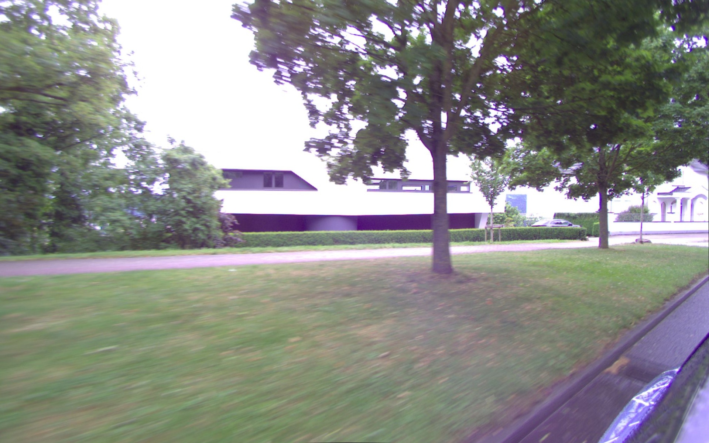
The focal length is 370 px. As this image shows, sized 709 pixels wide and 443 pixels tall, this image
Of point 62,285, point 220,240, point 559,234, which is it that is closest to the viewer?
point 62,285

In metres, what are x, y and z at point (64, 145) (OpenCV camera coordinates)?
(-15.19, -3.68, 19.54)

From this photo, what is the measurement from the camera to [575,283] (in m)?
6.62

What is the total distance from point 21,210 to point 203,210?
716 cm

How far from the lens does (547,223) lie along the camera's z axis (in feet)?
98.4

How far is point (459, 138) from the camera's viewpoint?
7697 mm

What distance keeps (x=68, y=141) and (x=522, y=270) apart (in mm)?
22758

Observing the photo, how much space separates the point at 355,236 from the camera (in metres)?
24.0

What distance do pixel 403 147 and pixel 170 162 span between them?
36.9 ft

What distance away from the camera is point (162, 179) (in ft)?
57.1

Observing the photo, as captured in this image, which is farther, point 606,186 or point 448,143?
point 606,186

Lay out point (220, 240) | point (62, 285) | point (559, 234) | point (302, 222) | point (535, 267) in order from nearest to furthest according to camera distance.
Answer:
point (62, 285)
point (535, 267)
point (220, 240)
point (559, 234)
point (302, 222)

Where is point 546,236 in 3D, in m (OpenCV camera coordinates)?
(13.64, 1.27, 25.43)

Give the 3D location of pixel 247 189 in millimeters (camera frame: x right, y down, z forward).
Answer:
(-7685, -2033, 27572)

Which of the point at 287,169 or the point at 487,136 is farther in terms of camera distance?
the point at 287,169

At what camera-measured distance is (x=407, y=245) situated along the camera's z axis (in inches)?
625

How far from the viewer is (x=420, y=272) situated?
695 cm

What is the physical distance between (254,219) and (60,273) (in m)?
24.6

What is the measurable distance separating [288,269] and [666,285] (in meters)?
7.46

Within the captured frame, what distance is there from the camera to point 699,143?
11.8 m

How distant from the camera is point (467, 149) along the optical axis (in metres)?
8.90

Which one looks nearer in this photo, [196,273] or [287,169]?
[196,273]

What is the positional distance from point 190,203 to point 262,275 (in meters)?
10.5
